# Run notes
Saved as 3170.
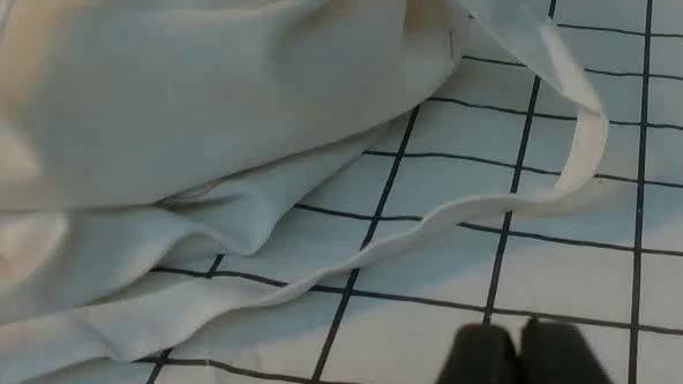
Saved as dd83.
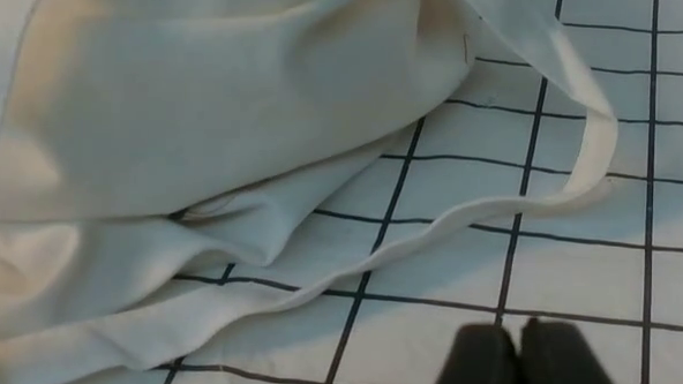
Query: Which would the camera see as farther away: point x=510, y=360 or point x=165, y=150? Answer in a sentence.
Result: Comparing how far point x=510, y=360 and point x=165, y=150 are from the camera, the farther is point x=165, y=150.
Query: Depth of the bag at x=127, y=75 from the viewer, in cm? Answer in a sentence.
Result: The photo places the bag at x=127, y=75 at a depth of 32.2 cm.
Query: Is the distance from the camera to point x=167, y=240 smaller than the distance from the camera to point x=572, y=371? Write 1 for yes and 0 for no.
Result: 0
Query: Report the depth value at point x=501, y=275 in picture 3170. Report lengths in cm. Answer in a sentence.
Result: Relative to the camera, point x=501, y=275 in picture 3170 sits at a depth of 36.3 cm.
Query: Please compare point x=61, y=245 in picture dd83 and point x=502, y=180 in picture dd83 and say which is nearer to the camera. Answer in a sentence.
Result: Between point x=61, y=245 in picture dd83 and point x=502, y=180 in picture dd83, the one closer to the camera is point x=61, y=245 in picture dd83.
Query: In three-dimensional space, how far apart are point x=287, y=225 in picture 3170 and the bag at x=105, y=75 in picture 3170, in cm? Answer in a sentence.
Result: Going straight from point x=287, y=225 in picture 3170 to the bag at x=105, y=75 in picture 3170 covers 9.6 cm.
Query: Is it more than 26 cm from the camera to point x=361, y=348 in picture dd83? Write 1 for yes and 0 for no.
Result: 1
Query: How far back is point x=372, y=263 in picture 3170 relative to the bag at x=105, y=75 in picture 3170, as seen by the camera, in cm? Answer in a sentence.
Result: Point x=372, y=263 in picture 3170 is farther from the camera than the bag at x=105, y=75 in picture 3170 by 4.9 cm.
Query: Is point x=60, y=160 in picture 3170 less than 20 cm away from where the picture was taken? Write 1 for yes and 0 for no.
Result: 0
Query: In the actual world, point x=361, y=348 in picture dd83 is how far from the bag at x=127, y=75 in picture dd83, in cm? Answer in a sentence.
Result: Measured point to point, point x=361, y=348 in picture dd83 and the bag at x=127, y=75 in picture dd83 are 11.2 cm apart.
